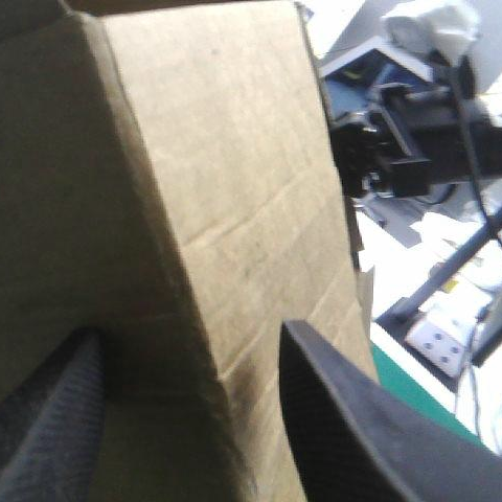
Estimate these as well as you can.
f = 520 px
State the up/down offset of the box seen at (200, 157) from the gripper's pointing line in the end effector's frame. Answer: Seen from the wrist camera, the box seen at (200, 157) sits off the gripper axis vertically, at 0.044 m up.
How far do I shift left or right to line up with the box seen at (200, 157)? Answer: Lining my fingers up with the box seen at (200, 157) takes a sideways move of 0.002 m right.
